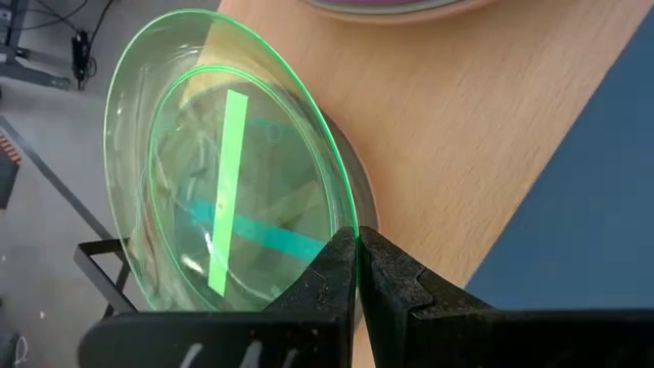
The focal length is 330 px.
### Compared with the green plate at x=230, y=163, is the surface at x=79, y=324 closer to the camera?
no

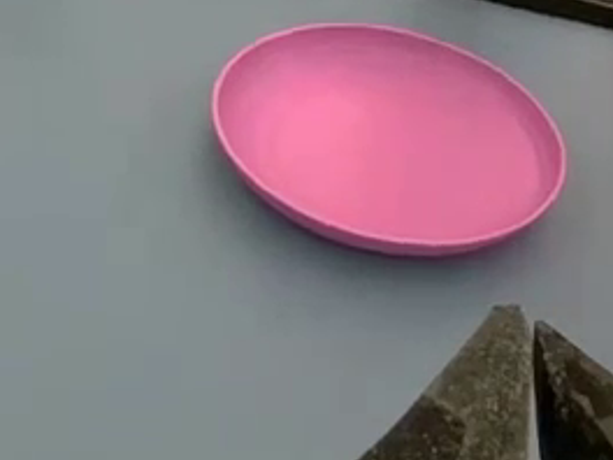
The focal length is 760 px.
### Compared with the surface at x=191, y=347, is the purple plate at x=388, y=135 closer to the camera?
no

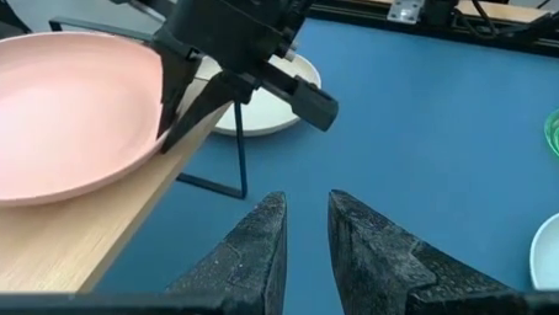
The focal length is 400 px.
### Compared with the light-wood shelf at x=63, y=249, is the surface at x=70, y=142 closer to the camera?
no

